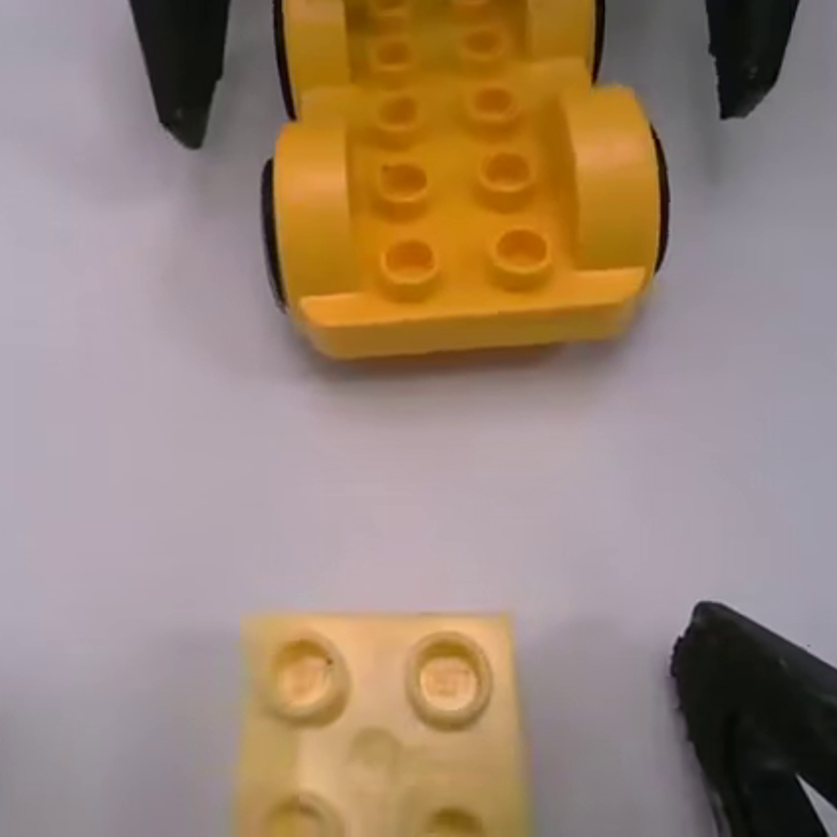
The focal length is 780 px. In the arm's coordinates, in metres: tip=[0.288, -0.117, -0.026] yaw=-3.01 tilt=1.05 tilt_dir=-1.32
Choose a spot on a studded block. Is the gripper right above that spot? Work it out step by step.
Studded block: pixel (379, 728)
Going straight down, the gripper lands at: (320, 649)
Error right in the image ≈ 0.008 m
Error up in the image ≈ -0.010 m
Image right, in the arm's axes = (cos(yaw), sin(yaw)) = (cos(-3.01), sin(-3.01)) = (-0.991, -0.131)
Image up, in the arm's axes = (-sin(yaw), cos(yaw)) = (0.131, -0.991)
Move = error right × image right + error up × image up = 0.008 × (-0.991, -0.131) + (-0.010) × (0.131, -0.991) = (-0.009, 0.009) m
Goal = tip + move = (0.288, -0.117) + (-0.009, 0.009) = (0.279, -0.108) m
Distance to move = √((-0.009)² + 0.009²) = 0.013 m
Lined up (within 0.02 m)? 0.013 < 0.02, so yes
